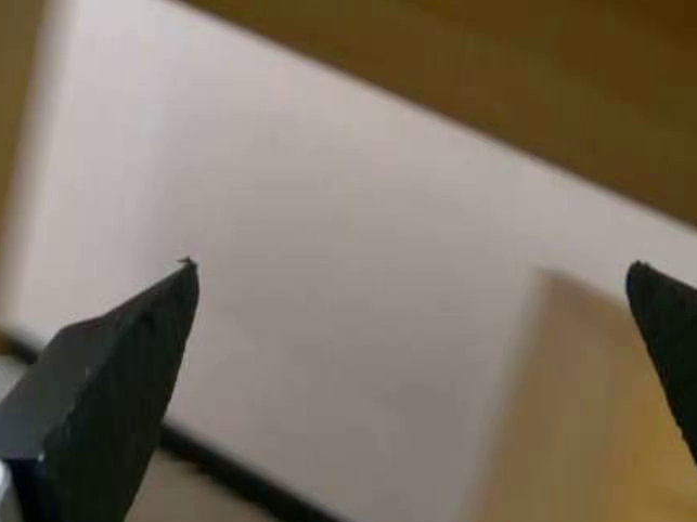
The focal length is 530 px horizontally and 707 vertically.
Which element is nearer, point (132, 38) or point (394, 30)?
point (394, 30)

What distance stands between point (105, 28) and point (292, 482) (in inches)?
23.76

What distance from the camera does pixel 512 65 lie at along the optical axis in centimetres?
54.6

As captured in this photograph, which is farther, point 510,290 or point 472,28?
point 510,290

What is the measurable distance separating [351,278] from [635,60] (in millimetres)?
423

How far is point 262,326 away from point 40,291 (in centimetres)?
38.9

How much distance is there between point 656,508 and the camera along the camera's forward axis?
18.2 cm

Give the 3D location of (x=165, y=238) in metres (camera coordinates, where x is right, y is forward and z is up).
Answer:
(-0.287, 0.839, 0.025)

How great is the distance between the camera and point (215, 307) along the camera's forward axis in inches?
32.60

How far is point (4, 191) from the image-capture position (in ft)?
2.148

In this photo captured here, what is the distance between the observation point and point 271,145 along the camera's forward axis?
31.29 inches

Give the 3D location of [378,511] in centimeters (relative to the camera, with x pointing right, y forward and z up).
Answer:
(4.6, 79.1, -28.8)

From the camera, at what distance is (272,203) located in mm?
798

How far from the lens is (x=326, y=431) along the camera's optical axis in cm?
80.0

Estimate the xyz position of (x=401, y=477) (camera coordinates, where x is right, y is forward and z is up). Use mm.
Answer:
(80, 780, -245)

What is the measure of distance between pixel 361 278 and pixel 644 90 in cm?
40.9

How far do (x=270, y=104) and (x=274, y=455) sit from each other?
1.325 feet

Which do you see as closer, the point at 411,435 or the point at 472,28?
the point at 472,28

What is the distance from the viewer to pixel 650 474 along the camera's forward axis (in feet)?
0.595

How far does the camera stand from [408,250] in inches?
29.68

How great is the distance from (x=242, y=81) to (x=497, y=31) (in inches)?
16.02
